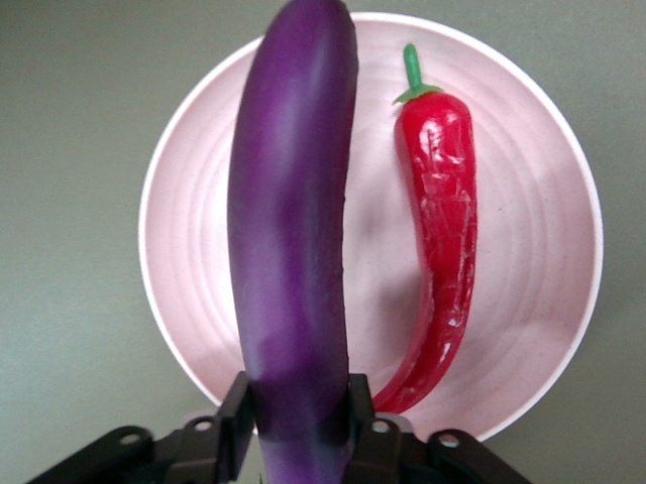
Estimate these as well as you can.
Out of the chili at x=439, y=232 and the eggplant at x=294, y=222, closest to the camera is the eggplant.
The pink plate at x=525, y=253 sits 16.8 centimeters from the camera.
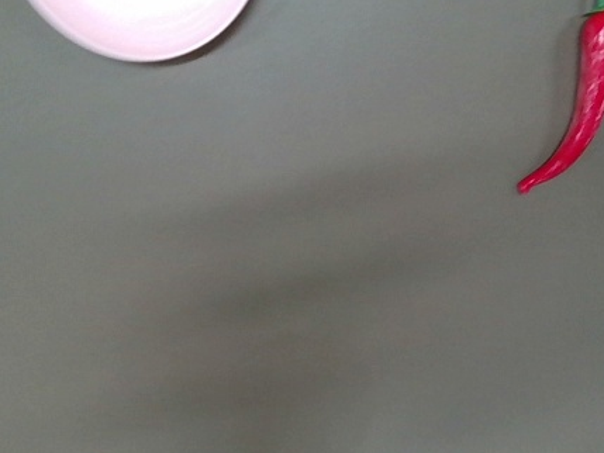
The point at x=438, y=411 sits 56.7 centimeters from the camera.
